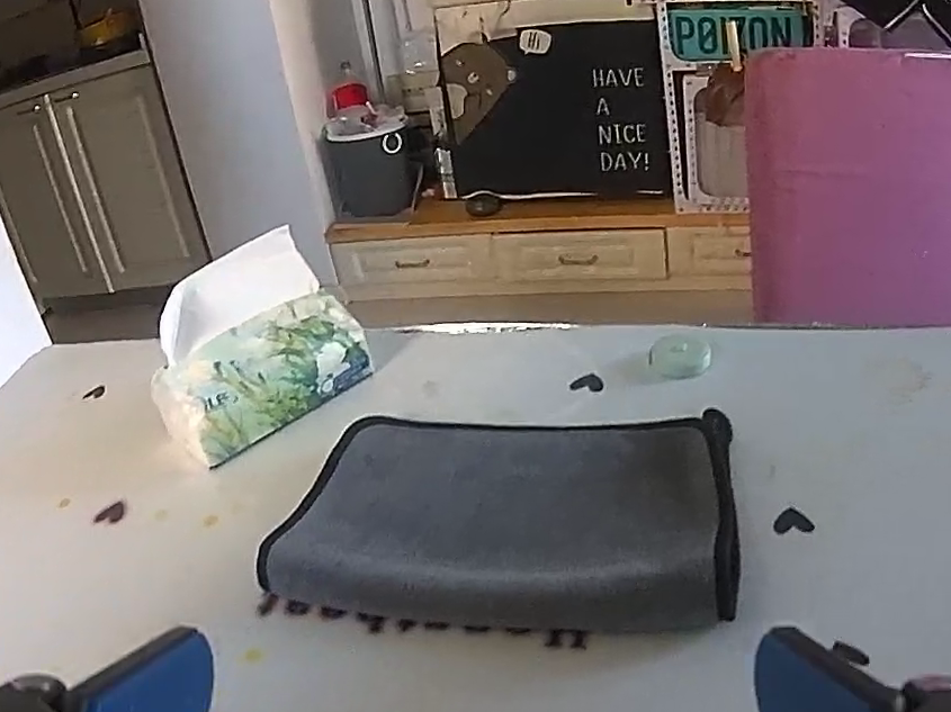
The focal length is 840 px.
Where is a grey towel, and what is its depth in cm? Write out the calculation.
Location: (607, 528)
Edges: (275, 530), (735, 519)
Size in pixels = √((735 - 275)² + (530 - 519)²) = 460 px
Physical size ≈ 30.0 cm
Depth = focal length × physical size / size in pixels = 840 × 30.0 / 460 = 54.8 cm
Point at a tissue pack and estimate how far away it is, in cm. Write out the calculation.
Location: (288, 360)
Edges: (234, 327), (290, 422)
Size in pixels = √((290 - 234)² + (422 - 327)²) = 110 px
Physical size ≈ 9.2 cm
Depth = focal length × physical size / size in pixels = 840 × 9.2 / 110 = 70.3 cm
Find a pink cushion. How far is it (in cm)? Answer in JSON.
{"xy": [895, 172], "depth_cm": 167.6}
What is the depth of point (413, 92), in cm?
249.0
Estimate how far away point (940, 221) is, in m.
1.702
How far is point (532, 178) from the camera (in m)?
2.245
